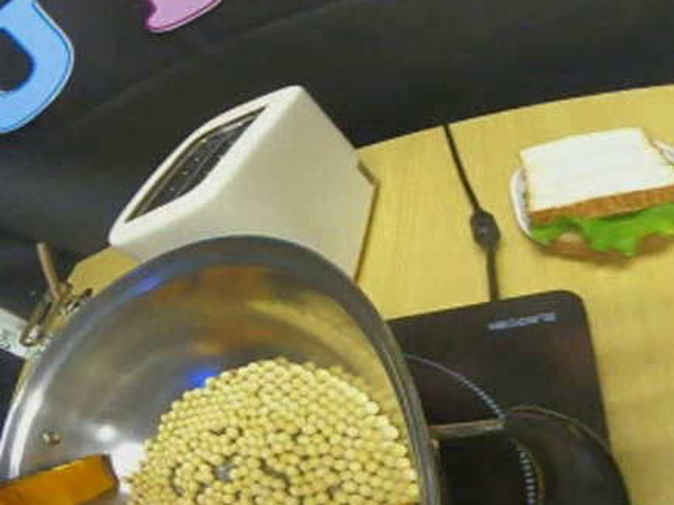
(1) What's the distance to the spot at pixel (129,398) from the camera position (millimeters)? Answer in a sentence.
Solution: The spot at pixel (129,398) is at a depth of 253 millimeters.
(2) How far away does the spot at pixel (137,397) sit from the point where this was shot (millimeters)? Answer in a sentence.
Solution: From the viewpoint of this photo, the spot at pixel (137,397) is 254 millimeters away.
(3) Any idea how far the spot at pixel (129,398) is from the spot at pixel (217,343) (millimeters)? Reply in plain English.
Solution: Straight-line distance, the spot at pixel (129,398) to the spot at pixel (217,343): 77 millimeters.
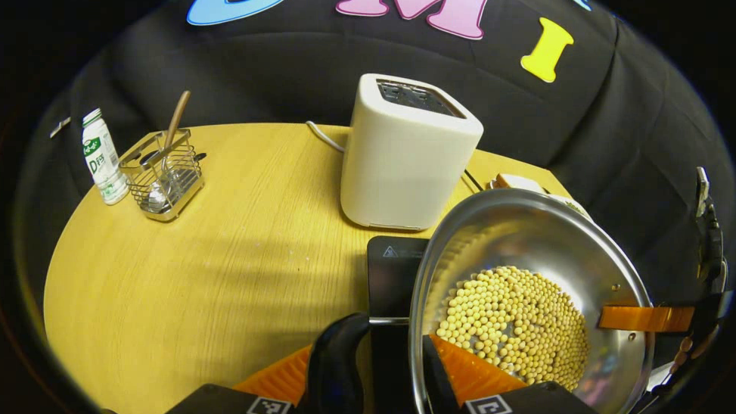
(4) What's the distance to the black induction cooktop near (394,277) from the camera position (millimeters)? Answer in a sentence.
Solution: The black induction cooktop near (394,277) is at a depth of 194 millimeters.
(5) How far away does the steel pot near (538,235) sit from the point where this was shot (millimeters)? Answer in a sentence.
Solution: From the viewpoint of this photo, the steel pot near (538,235) is 210 millimeters away.
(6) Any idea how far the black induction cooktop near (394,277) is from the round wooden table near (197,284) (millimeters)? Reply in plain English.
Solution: Straight-line distance, the black induction cooktop near (394,277) to the round wooden table near (197,284): 210 millimeters.
